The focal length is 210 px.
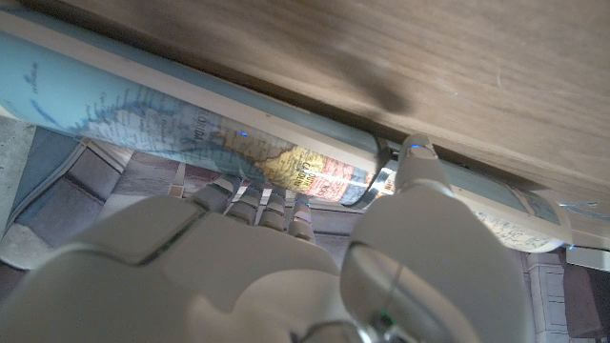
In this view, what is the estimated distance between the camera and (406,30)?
0.288 ft

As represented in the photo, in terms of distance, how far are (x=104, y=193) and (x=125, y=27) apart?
42.8 centimetres

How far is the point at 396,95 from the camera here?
0.125 m

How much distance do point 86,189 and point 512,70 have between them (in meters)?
0.596

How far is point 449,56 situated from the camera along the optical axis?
0.095m

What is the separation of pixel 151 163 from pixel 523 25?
1.858 feet

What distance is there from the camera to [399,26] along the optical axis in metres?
0.086

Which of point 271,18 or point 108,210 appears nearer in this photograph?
point 271,18

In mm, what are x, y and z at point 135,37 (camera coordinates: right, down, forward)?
(-96, -73, 119)

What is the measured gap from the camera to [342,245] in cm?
48.7

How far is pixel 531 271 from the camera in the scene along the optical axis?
1.892 ft

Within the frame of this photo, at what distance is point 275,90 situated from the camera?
0.459ft

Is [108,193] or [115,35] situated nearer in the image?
[115,35]

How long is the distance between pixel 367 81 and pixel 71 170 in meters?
0.557

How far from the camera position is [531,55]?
0.088 m

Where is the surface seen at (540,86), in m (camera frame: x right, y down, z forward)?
(0.111, -0.041, 0.101)

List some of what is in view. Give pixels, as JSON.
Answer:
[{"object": "map", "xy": [192, 125]}]

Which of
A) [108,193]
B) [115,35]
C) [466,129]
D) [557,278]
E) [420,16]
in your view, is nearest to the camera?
[420,16]
